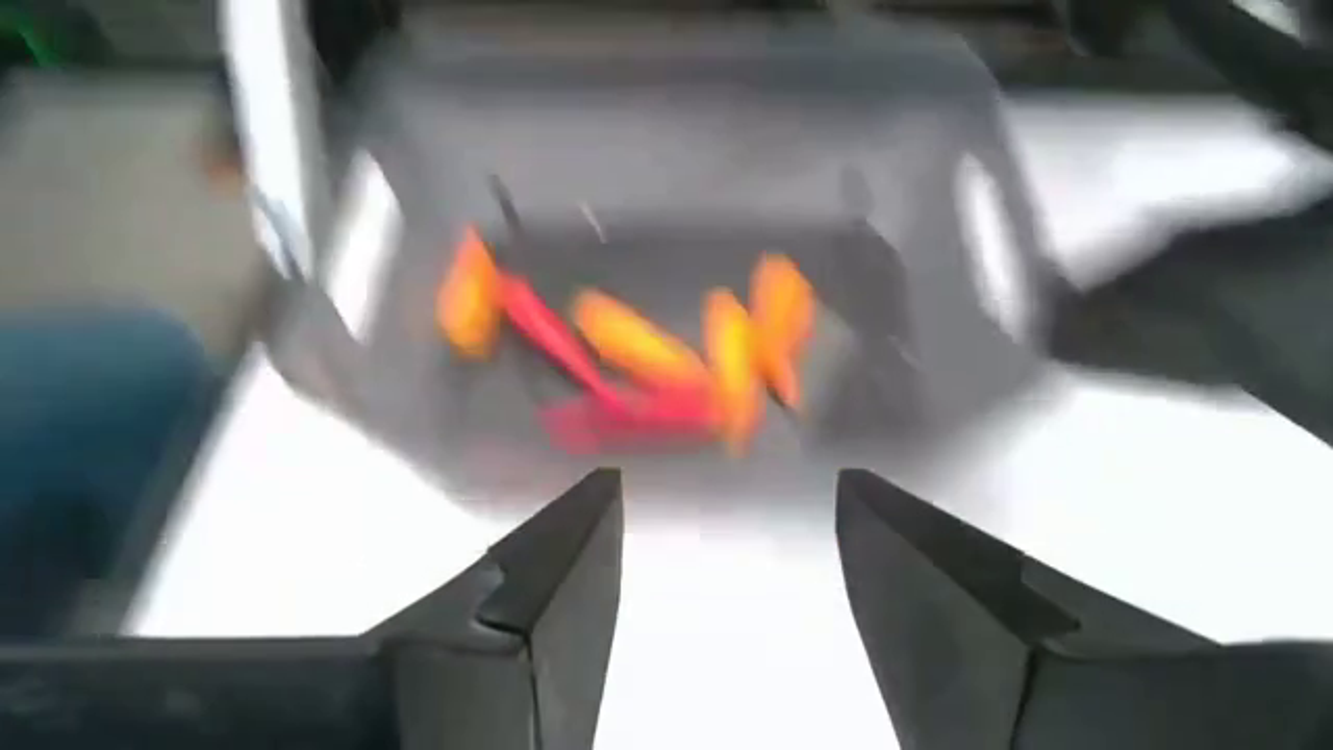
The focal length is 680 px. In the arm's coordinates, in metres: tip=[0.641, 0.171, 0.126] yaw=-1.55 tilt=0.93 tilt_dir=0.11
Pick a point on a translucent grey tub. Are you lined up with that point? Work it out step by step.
Translucent grey tub: at (667, 271)
Where the gripper would land if lowered vertically: (748, 638)
Error right in the picture ≈ -0.023 m
Error up in the picture ≈ 0.134 m
Picture right, in the arm's axes = (cos(yaw), sin(yaw)) = (cos(-1.55), sin(-1.55)) = (0.021, -1.000)
Picture up, in the arm's axes = (-sin(yaw), cos(yaw)) = (1.000, 0.021)
Move = error right × picture right + error up × picture up = -0.023 × (0.021, -1.000) + 0.134 × (1.000, 0.021) = (0.134, 0.026) m
Target = tip + move = (0.641, 0.171) + (0.134, 0.026) = (0.775, 0.197) m
Distance to move = √(0.134² + 0.026²) = 0.136 m
Lined up (within 0.02 m)? 0.136 ≥ 0.02, so no
